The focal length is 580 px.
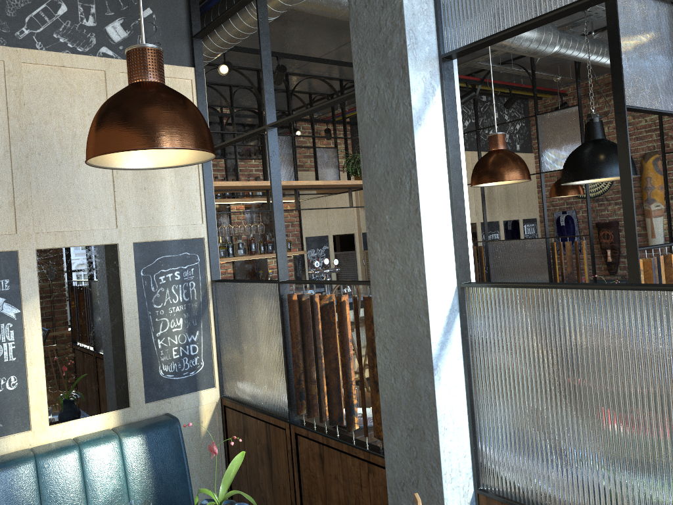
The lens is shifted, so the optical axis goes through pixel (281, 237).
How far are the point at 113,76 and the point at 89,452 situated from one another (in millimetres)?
1688

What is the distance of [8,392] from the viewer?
2.43m

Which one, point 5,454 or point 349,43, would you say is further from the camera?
point 349,43

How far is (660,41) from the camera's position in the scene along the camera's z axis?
2.95 metres

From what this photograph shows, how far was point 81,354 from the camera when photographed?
260 centimetres

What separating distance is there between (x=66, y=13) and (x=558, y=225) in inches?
266

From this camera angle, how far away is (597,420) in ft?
4.53

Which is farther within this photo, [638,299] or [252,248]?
[252,248]

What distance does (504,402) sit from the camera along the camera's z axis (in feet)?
5.22

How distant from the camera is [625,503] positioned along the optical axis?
134 cm

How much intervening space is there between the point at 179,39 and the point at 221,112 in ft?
13.7

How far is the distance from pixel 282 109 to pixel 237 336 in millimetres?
5197

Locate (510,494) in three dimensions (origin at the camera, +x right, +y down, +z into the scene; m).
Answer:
(0.63, 0.71, 1.59)

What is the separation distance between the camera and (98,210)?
8.78ft

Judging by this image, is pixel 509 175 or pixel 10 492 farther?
pixel 509 175

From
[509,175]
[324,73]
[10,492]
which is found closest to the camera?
[10,492]

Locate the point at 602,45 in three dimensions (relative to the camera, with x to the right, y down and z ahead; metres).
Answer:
(2.74, -1.64, 4.95)

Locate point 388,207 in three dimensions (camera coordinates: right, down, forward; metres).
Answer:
(0.32, -0.09, 1.72)

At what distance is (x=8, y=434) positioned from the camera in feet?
7.94

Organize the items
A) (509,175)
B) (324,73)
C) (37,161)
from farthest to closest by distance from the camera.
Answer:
(324,73) → (509,175) → (37,161)

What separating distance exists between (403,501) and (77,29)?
2.39m

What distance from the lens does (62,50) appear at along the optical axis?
2.64 m

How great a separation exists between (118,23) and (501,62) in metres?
4.69
